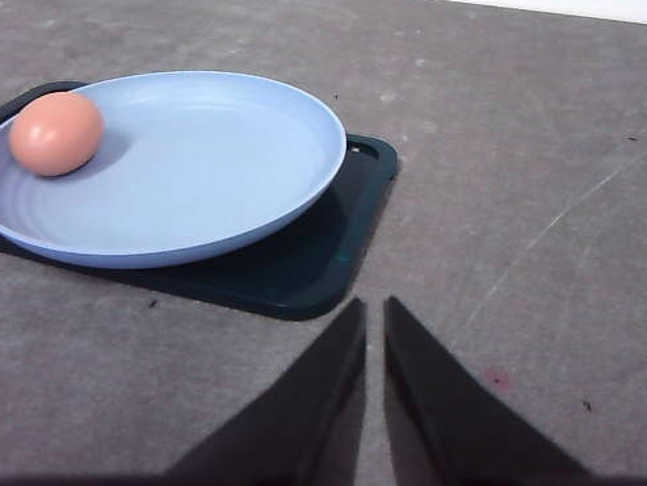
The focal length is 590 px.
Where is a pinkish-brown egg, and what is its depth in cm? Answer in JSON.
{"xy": [55, 133], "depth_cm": 32.4}
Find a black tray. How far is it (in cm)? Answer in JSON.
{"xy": [295, 272], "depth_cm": 29.3}
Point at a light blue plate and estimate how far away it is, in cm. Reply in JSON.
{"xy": [208, 160], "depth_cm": 36.5}
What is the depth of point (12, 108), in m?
0.403
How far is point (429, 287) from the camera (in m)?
0.298
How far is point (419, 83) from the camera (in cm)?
50.2
